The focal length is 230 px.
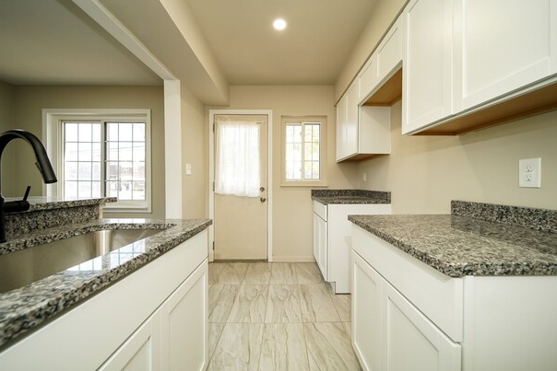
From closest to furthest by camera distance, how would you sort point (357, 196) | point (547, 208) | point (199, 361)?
point (547, 208) → point (199, 361) → point (357, 196)

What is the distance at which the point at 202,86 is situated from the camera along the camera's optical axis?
2.54 metres

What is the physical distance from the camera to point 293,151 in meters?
3.29

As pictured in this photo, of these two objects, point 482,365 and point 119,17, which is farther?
point 119,17

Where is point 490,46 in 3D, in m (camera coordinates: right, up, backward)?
(0.72, 0.48, -0.77)

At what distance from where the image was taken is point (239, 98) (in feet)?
10.6

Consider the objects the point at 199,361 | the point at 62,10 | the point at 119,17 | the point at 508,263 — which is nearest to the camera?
the point at 508,263

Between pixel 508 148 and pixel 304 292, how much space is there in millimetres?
1963

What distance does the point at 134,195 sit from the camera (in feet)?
11.1

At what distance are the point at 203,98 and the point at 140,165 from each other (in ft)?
4.57

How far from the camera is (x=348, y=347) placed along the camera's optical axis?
1551mm

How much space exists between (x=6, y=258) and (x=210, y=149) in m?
2.55

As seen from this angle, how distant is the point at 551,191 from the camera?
0.86 meters

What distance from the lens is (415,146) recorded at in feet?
5.80

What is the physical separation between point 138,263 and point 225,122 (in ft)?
9.13

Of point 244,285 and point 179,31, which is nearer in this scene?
point 179,31

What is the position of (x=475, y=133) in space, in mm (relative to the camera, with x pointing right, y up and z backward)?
(1055, 282, -1212)

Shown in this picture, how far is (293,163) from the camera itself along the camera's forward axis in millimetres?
3290

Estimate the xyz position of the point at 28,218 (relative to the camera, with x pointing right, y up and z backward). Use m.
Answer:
(-1.03, -0.14, -0.98)

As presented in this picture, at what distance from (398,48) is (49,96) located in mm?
4412

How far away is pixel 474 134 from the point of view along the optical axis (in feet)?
3.99

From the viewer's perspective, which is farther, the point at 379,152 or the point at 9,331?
the point at 379,152

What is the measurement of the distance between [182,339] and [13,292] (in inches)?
28.9
